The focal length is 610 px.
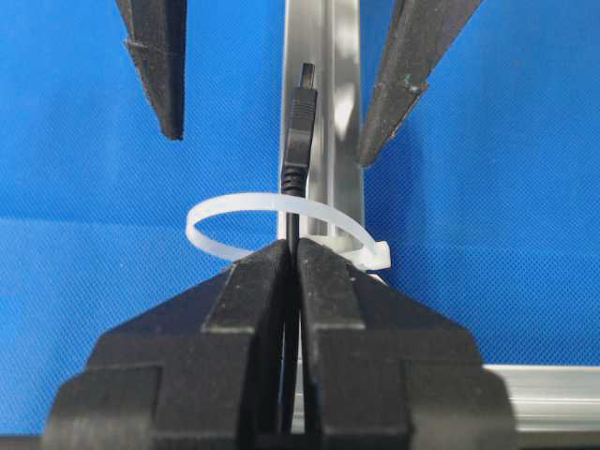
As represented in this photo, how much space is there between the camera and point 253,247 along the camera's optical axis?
0.231 metres

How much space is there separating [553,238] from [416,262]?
5.4cm

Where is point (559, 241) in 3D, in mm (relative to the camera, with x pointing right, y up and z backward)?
(101, -3, -233)

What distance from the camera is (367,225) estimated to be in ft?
0.774

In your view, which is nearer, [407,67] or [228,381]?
[228,381]

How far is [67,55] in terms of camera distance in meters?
0.271

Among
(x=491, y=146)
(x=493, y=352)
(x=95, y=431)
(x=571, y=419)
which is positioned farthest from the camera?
(x=491, y=146)

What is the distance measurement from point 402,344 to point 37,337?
0.176 metres

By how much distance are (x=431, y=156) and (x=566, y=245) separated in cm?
6.2

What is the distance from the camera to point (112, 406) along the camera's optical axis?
67mm

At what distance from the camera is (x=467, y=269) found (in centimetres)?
22.8

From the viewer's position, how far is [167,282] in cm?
22.6

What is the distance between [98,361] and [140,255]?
159 mm

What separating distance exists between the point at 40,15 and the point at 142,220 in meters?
0.120

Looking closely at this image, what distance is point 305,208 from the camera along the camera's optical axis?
16.6 cm

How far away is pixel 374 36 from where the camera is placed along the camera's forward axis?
10.82 inches

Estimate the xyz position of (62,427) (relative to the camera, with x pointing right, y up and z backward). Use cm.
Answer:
(-2.5, -2.1, -6.4)

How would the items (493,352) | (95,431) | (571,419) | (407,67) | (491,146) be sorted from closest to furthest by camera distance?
(95,431) < (407,67) < (571,419) < (493,352) < (491,146)

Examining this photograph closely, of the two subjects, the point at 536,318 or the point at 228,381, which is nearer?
the point at 228,381

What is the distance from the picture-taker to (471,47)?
0.894 ft

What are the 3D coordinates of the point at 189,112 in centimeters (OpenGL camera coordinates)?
(-4.5, 5.1, -25.8)

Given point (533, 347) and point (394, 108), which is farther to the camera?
point (533, 347)

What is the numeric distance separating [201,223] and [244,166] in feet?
0.099
